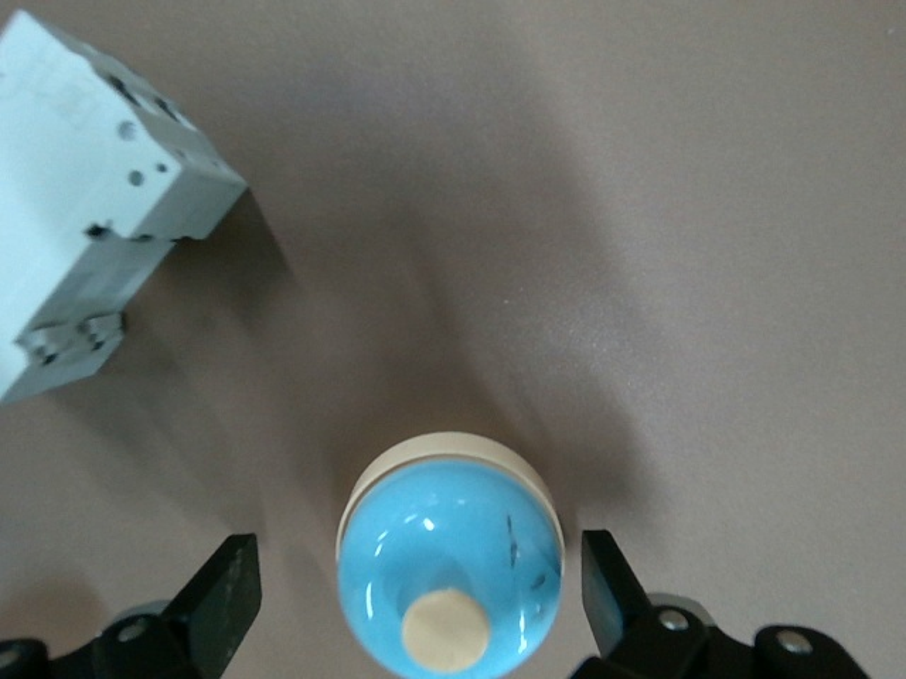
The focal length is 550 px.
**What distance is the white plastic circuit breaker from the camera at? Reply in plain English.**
The estimated depth of the white plastic circuit breaker from the camera is 0.113 m.

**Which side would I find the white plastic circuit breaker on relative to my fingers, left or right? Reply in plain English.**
The side of the gripper that the white plastic circuit breaker is on is the left.

